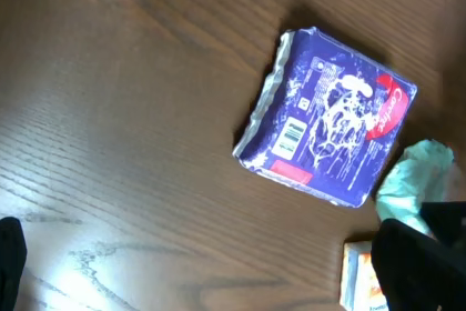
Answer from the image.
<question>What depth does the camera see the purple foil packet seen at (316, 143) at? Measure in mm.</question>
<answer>Approximately 302 millimetres.</answer>
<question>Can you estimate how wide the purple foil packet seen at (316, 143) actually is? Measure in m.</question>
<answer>Approximately 0.123 metres.</answer>
